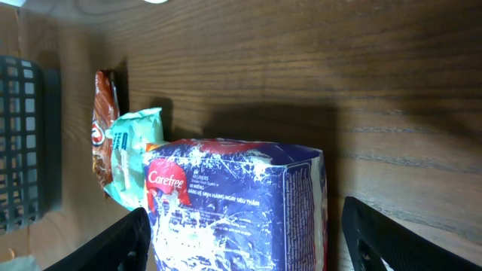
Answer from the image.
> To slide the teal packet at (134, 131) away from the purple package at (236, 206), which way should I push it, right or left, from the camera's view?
left
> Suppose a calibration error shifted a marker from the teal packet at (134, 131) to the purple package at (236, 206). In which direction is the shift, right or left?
right
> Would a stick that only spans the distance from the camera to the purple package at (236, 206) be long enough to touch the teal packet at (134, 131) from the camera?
no
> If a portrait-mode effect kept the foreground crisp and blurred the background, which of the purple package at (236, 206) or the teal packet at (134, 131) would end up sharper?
the purple package
